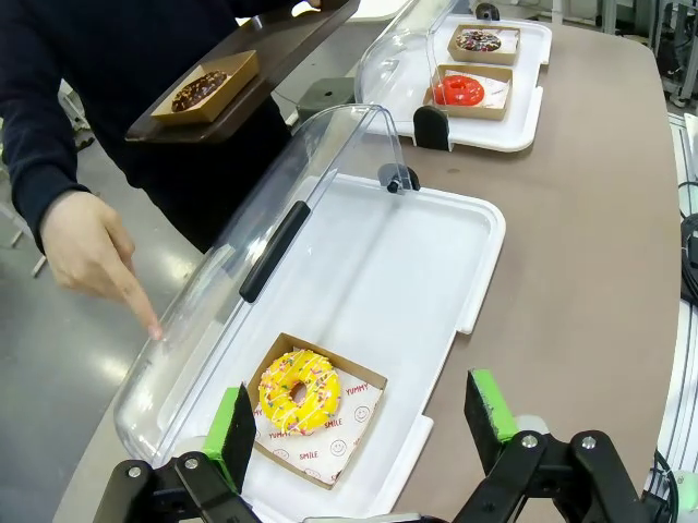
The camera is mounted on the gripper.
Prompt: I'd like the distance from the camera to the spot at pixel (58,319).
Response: 80.6 inches.

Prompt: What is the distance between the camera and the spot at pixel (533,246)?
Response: 18.2 inches.

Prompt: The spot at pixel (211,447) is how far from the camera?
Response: 4.0 inches.

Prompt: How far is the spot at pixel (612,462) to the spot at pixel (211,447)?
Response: 4.4 inches.

